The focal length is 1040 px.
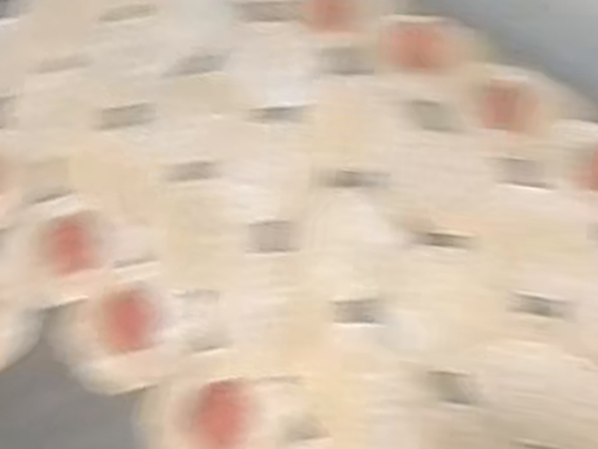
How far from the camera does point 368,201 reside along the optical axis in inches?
27.74

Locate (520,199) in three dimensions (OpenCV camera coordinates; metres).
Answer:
(0.146, -0.018, 0.711)

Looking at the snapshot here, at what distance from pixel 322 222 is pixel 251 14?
0.20 m

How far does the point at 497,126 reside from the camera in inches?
29.41

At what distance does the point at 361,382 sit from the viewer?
62.6cm

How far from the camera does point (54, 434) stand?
0.60 metres

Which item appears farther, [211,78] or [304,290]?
[211,78]

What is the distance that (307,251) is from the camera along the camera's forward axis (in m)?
0.68

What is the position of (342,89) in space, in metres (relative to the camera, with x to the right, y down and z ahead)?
(0.031, -0.098, 0.762)

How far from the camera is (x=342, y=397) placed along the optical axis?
0.62m

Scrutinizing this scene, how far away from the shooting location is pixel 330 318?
65.0cm

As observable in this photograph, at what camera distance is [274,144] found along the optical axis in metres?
0.73

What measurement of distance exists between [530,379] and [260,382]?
15.7 cm

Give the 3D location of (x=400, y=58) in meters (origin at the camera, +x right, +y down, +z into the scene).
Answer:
(0.075, -0.125, 0.784)

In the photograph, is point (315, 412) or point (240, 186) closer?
point (315, 412)

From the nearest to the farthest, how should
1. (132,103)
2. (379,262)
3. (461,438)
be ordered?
1. (461,438)
2. (379,262)
3. (132,103)

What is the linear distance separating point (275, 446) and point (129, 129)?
10.21 inches

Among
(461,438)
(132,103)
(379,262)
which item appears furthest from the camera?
(132,103)

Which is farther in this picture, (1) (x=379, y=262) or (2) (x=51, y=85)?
(2) (x=51, y=85)

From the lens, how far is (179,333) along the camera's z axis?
25.32 inches

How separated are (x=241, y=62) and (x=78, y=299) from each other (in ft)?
0.75

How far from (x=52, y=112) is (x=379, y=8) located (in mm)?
266

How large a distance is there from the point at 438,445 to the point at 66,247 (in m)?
0.26
